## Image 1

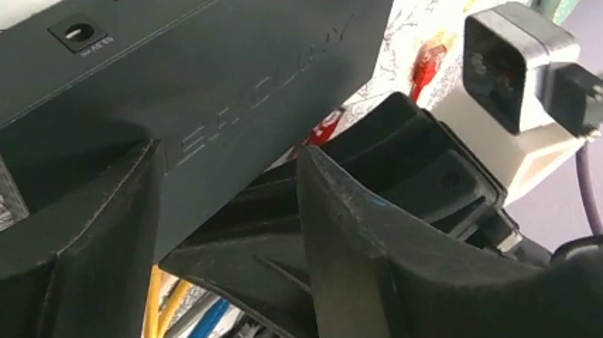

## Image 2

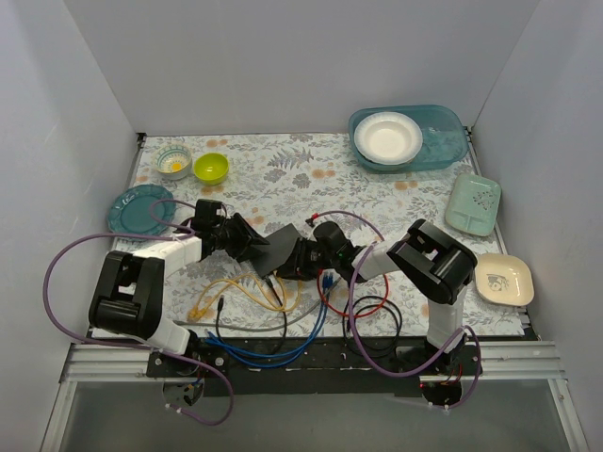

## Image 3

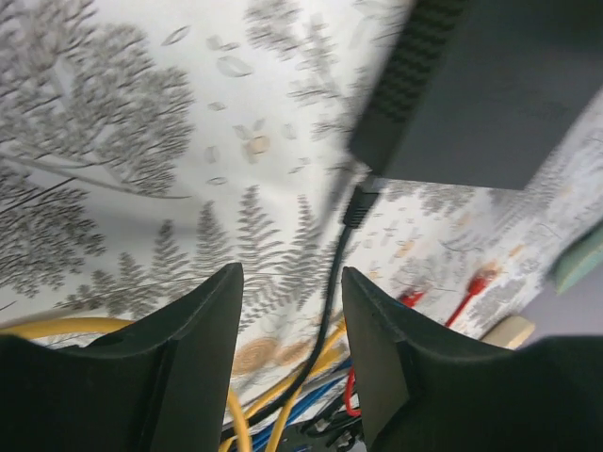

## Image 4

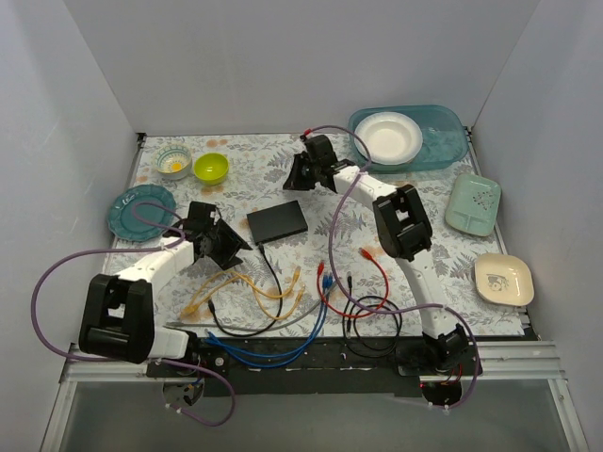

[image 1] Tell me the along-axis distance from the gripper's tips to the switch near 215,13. Something like 2.2cm.
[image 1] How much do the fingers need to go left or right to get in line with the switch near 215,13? 0.3cm left, more or less.
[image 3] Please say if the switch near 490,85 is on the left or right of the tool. Right.
